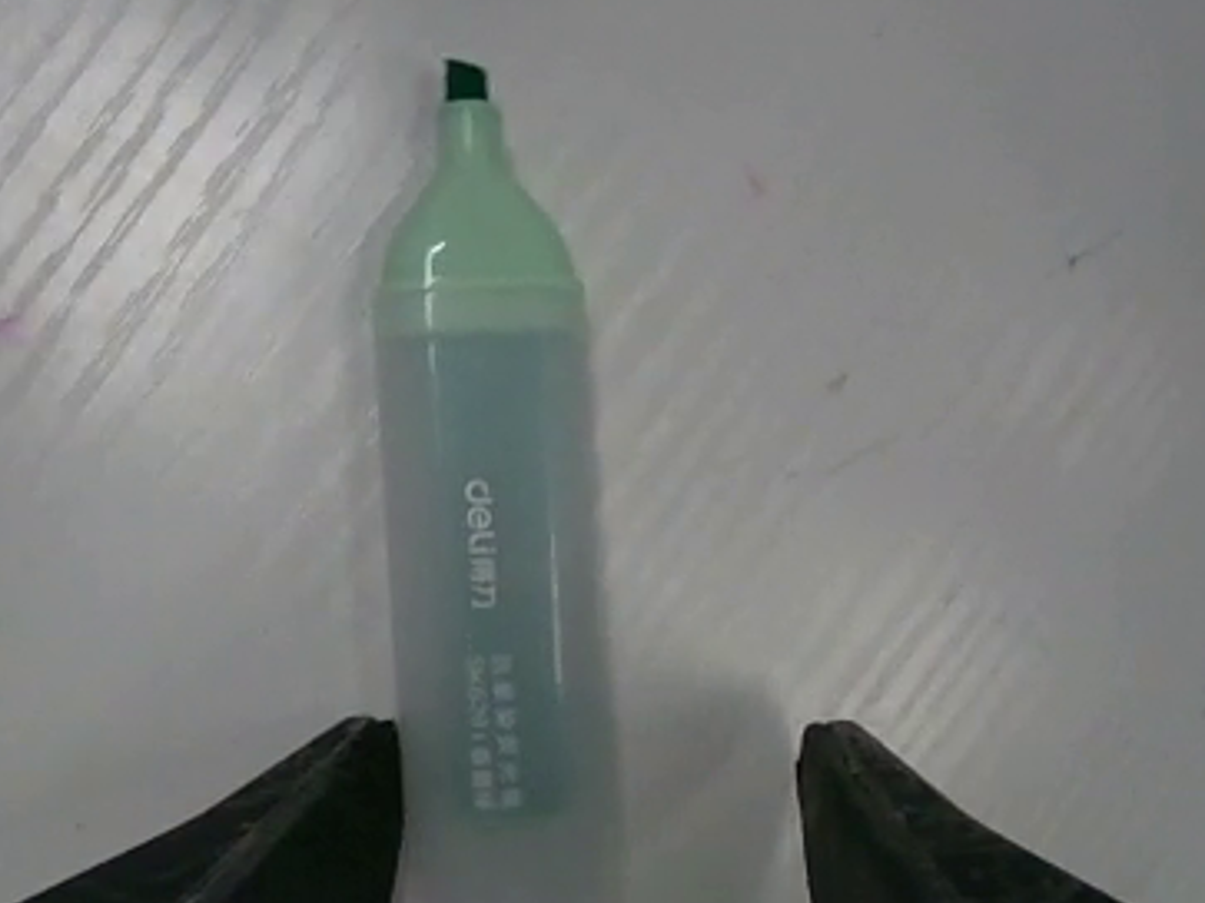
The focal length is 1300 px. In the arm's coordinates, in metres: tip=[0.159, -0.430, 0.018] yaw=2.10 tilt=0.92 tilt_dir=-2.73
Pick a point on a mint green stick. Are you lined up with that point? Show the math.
Mint green stick: pixel (492, 552)
Where the gripper would land if lowered straight down: (588, 743)
Error right in the image ≈ -0.011 m
Error up in the image ≈ 0.021 m
Image right, in the arm's axes = (cos(yaw), sin(yaw)) = (cos(2.10), sin(2.10)) = (-0.505, 0.863)
Image up, in the arm's axes = (-sin(yaw), cos(yaw)) = (-0.863, -0.505)
Move = error right × image right + error up × image up = -0.011 × (-0.505, 0.863) + 0.021 × (-0.863, -0.505) = (-0.013, -0.020) m
Target = tip + move = (0.159, -0.430) + (-0.013, -0.020) = (0.146, -0.450) m
Distance to move = √((-0.013)² + (-0.020)²) = 0.024 m
Lined up (within 0.02 m)? 0.024 ≥ 0.02, so no
